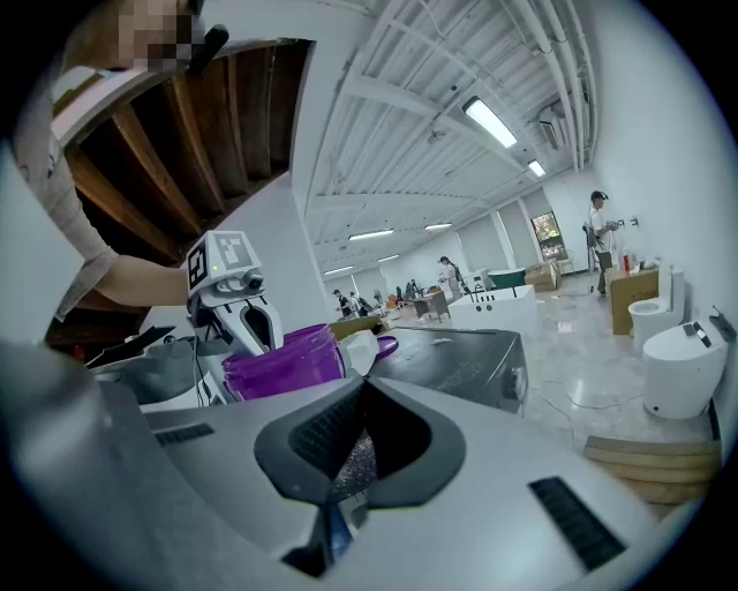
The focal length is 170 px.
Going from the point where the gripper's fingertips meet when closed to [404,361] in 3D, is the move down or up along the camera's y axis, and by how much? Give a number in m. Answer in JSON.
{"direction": "down", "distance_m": 0.121}

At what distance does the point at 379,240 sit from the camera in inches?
171.15

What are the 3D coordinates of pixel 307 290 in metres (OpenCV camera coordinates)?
(-0.601, -0.014, 1.595)

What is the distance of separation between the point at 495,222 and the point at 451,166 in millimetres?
2667

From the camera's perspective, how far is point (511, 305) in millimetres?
2081

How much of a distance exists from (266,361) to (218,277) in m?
0.12

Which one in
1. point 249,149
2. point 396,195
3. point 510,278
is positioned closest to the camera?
point 249,149

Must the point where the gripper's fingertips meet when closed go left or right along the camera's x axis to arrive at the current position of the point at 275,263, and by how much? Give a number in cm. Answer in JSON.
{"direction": "left", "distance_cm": 86.1}

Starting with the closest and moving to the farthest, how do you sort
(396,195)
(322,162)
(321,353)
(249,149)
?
(321,353), (249,149), (322,162), (396,195)

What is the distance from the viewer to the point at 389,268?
199.59 inches

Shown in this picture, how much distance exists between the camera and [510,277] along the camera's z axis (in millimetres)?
3891

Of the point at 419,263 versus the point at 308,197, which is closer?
the point at 308,197

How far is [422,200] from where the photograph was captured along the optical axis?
10.823ft

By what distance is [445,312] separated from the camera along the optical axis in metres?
4.04

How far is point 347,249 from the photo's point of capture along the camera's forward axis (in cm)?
425.1

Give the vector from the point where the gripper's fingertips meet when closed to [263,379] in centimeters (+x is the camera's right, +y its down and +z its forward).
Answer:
(-10.8, 4.1, 5.2)

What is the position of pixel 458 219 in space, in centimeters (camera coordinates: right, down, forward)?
(241.7, -198.2, 430.0)

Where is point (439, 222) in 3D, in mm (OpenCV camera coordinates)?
(1872, -1882, 4337)

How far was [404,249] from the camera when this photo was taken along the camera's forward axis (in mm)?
4821

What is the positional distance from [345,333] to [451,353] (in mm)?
931

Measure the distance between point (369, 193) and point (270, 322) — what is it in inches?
118.41

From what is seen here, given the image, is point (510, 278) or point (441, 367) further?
point (510, 278)

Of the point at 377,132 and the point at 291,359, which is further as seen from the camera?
the point at 377,132

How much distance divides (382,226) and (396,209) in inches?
25.19

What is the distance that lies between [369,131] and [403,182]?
1.32 m

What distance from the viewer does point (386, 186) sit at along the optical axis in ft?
8.64

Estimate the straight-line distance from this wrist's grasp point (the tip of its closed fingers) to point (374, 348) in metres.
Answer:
0.39
